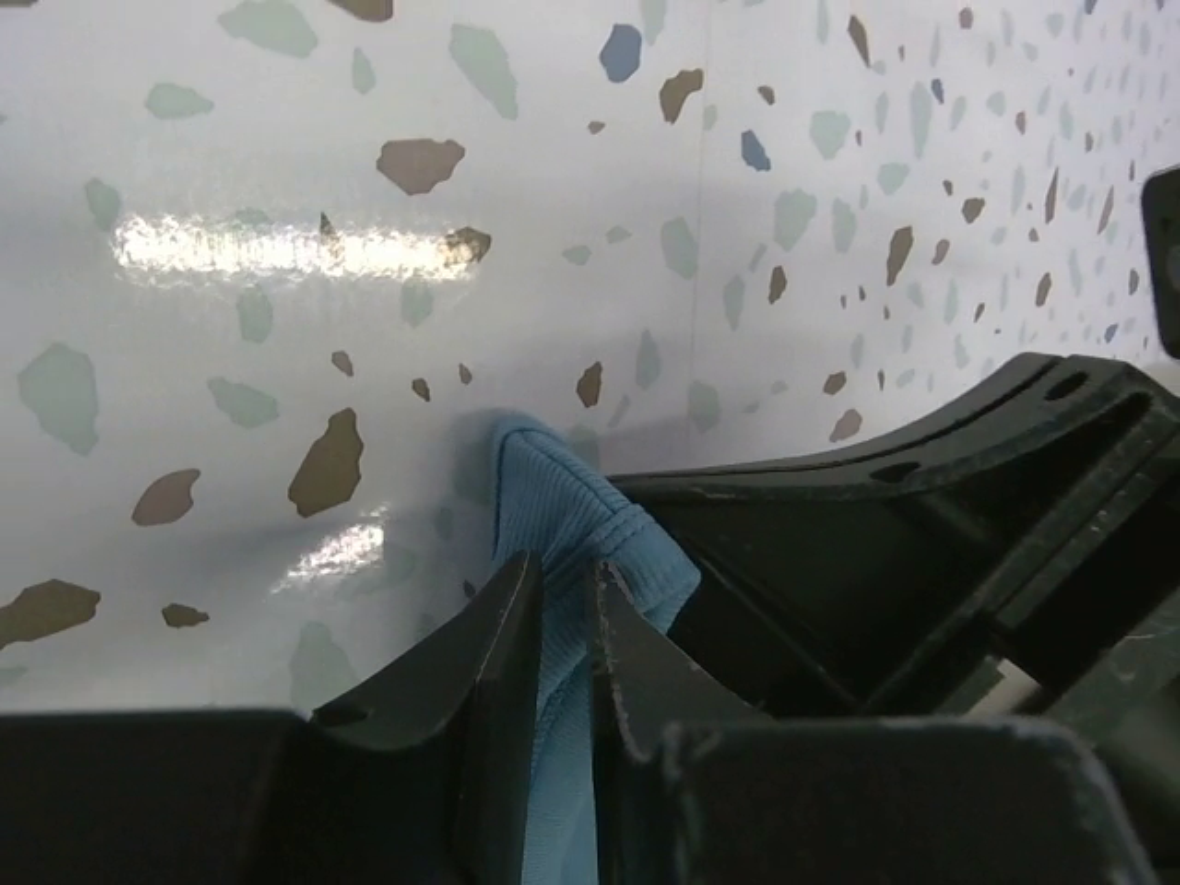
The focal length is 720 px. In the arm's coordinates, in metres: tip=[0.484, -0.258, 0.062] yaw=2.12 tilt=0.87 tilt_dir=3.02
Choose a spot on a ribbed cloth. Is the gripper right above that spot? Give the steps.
Ribbed cloth: pixel (559, 507)
Where the gripper would land: (526, 548)
Gap right in the picture ~ 0.005 m
Gap up in the picture ~ 0.010 m
Picture right, in the arm's axes = (cos(yaw), sin(yaw)) = (cos(2.12), sin(2.12)) = (-0.522, 0.853)
Picture up, in the arm's axes = (-sin(yaw), cos(yaw)) = (-0.853, -0.522)
Move = gap right * picture right + gap up * picture up = 0.005 * (-0.522, 0.853) + 0.010 * (-0.853, -0.522) = (-0.011, -0.001) m
New position = tip + move = (0.484, -0.258) + (-0.011, -0.001) = (0.473, -0.259) m
Length of the move = sqrt((-0.011)**2 + (-0.001)**2) = 0.011 m
Lined up (within 0.02 m)? 0.011 < 0.02, so yes
